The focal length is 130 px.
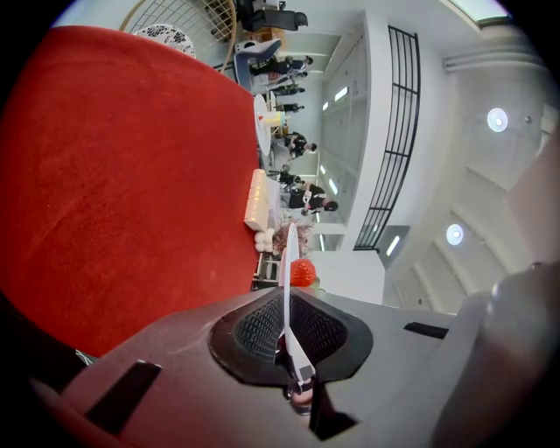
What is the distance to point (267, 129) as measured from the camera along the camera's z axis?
962 mm

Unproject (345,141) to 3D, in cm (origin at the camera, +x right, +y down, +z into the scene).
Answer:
(185.0, -242.7, 334.9)

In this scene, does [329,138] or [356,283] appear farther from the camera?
[329,138]

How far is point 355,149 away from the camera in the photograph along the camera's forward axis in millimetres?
2816

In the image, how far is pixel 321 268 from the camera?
3.46 meters

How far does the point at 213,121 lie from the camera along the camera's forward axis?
0.23m

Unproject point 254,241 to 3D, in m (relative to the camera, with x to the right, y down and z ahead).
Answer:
(-0.124, 0.078, 0.564)

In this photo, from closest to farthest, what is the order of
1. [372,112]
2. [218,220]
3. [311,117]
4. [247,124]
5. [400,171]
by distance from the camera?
[218,220] → [247,124] → [372,112] → [400,171] → [311,117]

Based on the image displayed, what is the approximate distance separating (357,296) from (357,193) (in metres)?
2.50

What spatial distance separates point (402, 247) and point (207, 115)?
18.711 ft

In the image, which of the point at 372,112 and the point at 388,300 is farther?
the point at 388,300

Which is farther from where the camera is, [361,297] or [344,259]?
[344,259]

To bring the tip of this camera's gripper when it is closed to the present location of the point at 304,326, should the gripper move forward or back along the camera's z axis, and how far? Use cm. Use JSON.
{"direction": "back", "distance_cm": 3.0}

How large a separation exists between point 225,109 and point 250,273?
0.56m

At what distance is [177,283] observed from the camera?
0.544 ft

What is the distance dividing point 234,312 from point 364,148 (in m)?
3.21

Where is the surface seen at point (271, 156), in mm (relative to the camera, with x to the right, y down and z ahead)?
(-179, -1093, 2020)

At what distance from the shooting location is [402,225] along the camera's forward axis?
3407 millimetres

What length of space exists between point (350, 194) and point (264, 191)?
11.228 feet

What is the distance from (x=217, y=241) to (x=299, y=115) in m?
5.61

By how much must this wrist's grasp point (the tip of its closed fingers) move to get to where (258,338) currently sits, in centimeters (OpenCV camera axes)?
(-2.3, 1.8, -4.4)

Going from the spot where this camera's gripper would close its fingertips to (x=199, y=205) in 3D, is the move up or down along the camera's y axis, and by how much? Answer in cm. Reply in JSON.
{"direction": "up", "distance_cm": 8.7}

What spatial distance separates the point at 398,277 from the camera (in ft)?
12.73

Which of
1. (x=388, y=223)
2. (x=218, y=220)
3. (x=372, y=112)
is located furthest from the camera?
(x=388, y=223)

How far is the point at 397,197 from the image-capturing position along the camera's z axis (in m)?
2.85

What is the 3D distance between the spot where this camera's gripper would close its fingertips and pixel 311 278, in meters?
0.03

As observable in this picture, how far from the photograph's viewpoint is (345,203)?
143.36 inches
